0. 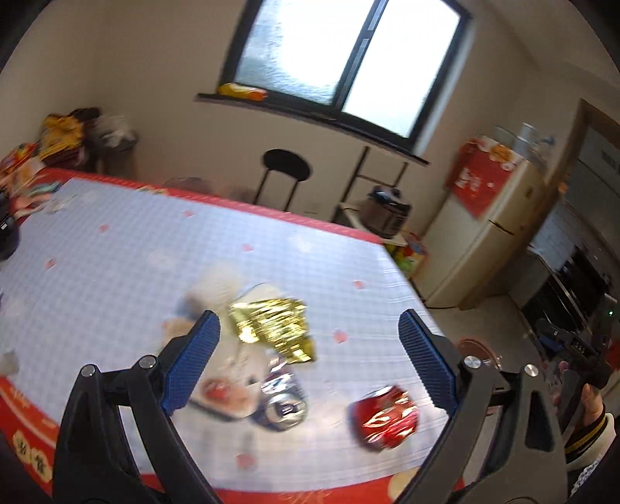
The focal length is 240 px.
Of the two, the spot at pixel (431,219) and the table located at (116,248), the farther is the spot at pixel (431,219).
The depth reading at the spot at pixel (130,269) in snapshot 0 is 13.9 inches.
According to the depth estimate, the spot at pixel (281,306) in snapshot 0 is 15.3 inches from the camera.
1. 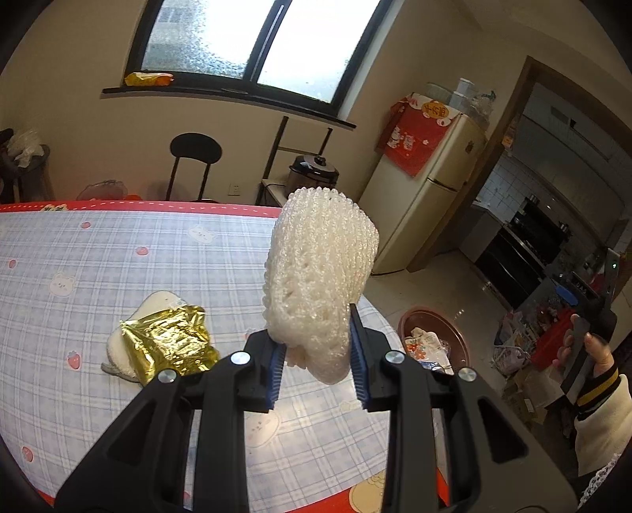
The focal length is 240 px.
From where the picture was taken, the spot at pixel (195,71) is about 35.5 inches away.
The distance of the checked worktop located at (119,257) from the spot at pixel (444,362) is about 30.3 inches.
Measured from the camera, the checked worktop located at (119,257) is 13.5 inches away.
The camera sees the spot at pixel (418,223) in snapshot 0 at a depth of 75.3 inches.
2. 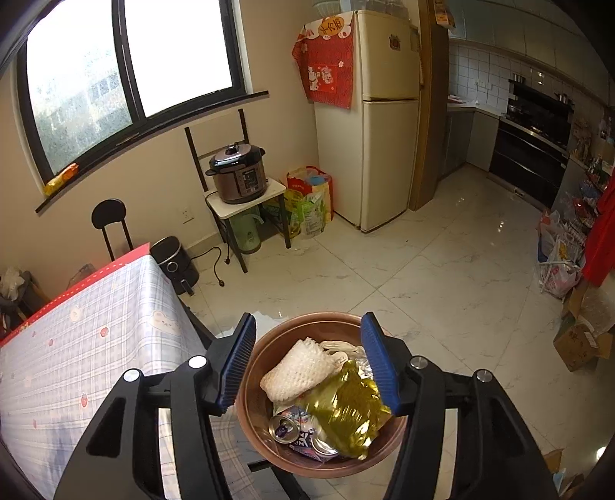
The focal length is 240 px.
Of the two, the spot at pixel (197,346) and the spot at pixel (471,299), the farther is the spot at pixel (471,299).
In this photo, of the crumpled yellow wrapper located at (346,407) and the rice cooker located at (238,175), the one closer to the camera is the crumpled yellow wrapper.
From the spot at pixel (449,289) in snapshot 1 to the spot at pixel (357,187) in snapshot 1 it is 54.6 inches.
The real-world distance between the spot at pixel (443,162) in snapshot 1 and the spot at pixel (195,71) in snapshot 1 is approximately 60.6 inches.
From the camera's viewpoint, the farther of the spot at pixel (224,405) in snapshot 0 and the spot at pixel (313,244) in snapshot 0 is the spot at pixel (313,244) in snapshot 0.
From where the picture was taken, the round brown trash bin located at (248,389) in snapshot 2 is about 11.8 inches away.
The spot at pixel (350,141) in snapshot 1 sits 63.8 inches from the camera.
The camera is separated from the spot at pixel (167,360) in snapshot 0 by 2.7 inches.
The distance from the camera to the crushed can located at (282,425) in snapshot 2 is 11.5 inches.
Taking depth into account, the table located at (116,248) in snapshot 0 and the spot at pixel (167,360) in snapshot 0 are 18.1 inches apart.
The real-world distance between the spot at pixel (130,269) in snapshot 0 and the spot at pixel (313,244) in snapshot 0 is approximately 16.9 inches.
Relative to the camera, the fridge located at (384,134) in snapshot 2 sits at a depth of 43.7 inches.
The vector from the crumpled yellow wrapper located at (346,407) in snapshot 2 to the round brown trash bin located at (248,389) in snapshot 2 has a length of 5.6 inches.
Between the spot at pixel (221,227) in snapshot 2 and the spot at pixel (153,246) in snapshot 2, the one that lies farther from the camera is the spot at pixel (221,227) in snapshot 2.
